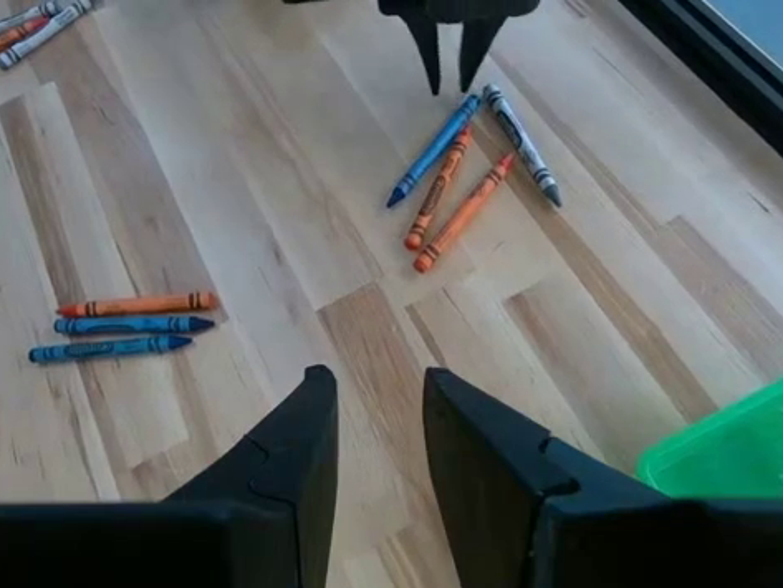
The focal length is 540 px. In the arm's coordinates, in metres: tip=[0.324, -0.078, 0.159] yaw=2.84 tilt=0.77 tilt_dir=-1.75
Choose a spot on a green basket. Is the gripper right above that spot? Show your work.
Green basket: pixel (768, 449)
Where the gripper would land: (400, 472)
Offset right in the picture ~ 0.172 m
Offset up in the picture ~ 0.009 m
Picture right, in the arm's axes = (cos(yaw), sin(yaw)) = (cos(2.84), sin(2.84)) = (-0.955, 0.297)
Picture up, in the arm's axes = (-sin(yaw), cos(yaw)) = (-0.297, -0.955)
Move = offset right * picture right + offset up * picture up = 0.172 * (-0.955, 0.297) + 0.009 * (-0.297, -0.955) = (-0.167, 0.042) m
Goal = tip + move = (0.324, -0.078) + (-0.167, 0.042) = (0.157, -0.036) m
Distance to move = sqrt((-0.167)**2 + 0.042**2) = 0.172 m
Lined up (within 0.02 m)? 0.172 >= 0.02, so no
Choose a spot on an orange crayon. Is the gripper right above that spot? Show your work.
Orange crayon: pixel (475, 201)
Where the gripper would land: (400, 472)
Offset right in the picture ~ 0.049 m
Offset up in the picture ~ 0.145 m
Picture right, in the arm's axes = (cos(yaw), sin(yaw)) = (cos(2.84), sin(2.84)) = (-0.955, 0.297)
Picture up, in the arm's axes = (-sin(yaw), cos(yaw)) = (-0.297, -0.955)
Move = offset right * picture right + offset up * picture up = 0.049 * (-0.955, 0.297) + 0.145 * (-0.297, -0.955) = (-0.090, -0.124) m
Goal = tip + move = (0.324, -0.078) + (-0.090, -0.124) = (0.234, -0.202) m
Distance to move = sqrt((-0.090)**2 + (-0.124)**2) = 0.153 m
Lined up (within 0.02 m)? 0.153 >= 0.02, so no
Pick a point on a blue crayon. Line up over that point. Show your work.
Blue crayon: pixel (470, 105)
Where the gripper would land: (400, 472)
Offset right in the picture ~ 0.053 m
Offset up in the picture ~ 0.212 m
Picture right, in the arm's axes = (cos(yaw), sin(yaw)) = (cos(2.84), sin(2.84)) = (-0.955, 0.297)
Picture up, in the arm's axes = (-sin(yaw), cos(yaw)) = (-0.297, -0.955)
Move = offset right * picture right + offset up * picture up = 0.053 * (-0.955, 0.297) + 0.212 * (-0.297, -0.955) = (-0.114, -0.187) m
Goal = tip + move = (0.324, -0.078) + (-0.114, -0.187) = (0.210, -0.265) m
Distance to move = sqrt((-0.114)**2 + (-0.187)**2) = 0.219 m
Lined up before moving (within 0.02 m)? 0.219 >= 0.02, so no
